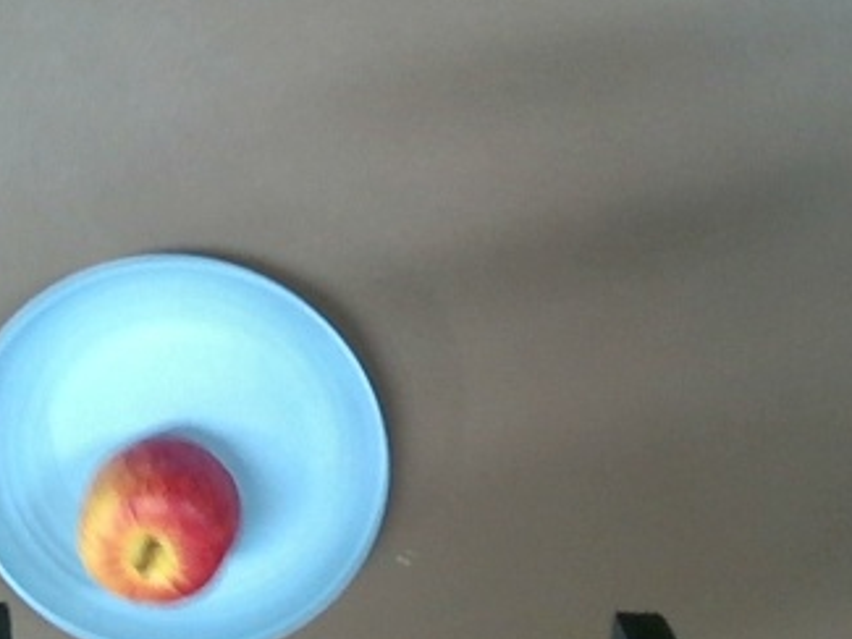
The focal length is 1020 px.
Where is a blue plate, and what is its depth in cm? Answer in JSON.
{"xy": [203, 352], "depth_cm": 48.3}
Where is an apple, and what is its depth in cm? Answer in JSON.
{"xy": [163, 504], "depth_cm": 43.8}
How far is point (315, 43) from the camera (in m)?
0.465
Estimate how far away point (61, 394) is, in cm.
48.5
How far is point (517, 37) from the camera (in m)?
0.468
